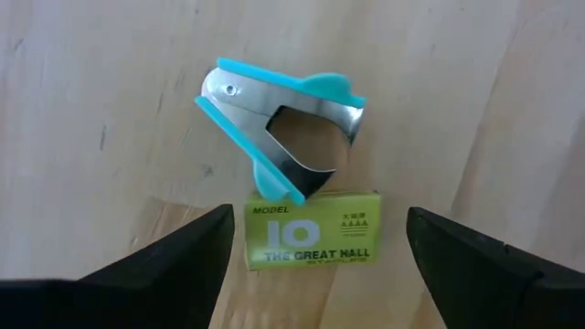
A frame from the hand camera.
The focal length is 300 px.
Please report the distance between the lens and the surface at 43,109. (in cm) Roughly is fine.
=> About 11 cm from the camera.
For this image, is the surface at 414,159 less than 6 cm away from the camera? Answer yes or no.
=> no
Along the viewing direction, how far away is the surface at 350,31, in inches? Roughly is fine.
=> Roughly 5 in.
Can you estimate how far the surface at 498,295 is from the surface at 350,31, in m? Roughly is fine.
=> Close to 0.10 m.
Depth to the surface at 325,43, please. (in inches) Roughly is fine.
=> I'd estimate 5 in.
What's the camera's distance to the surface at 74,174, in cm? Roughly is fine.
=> The surface at 74,174 sits about 12 cm away.
